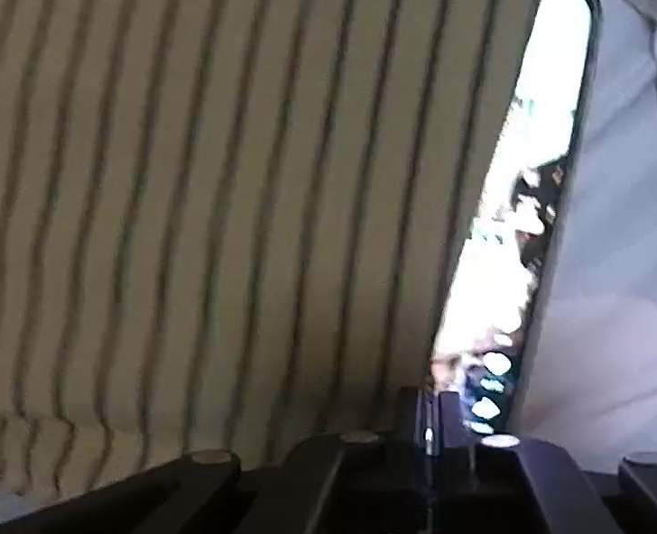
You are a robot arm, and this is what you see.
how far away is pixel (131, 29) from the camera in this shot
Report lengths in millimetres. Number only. 177
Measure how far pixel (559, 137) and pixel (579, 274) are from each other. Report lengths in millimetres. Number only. 44
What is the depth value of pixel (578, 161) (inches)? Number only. 7.7
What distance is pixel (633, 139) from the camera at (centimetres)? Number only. 19.5
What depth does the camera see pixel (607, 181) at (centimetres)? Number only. 19.7
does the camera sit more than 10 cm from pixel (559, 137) yes
